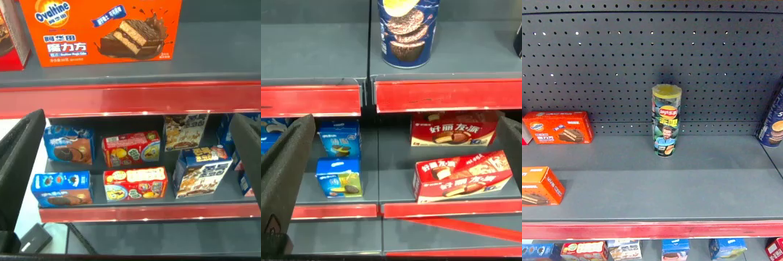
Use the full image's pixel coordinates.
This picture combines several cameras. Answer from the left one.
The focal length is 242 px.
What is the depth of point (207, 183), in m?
0.57
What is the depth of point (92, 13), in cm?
25.0
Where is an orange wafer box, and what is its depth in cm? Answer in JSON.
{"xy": [104, 32], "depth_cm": 26.7}
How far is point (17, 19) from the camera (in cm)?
26.8
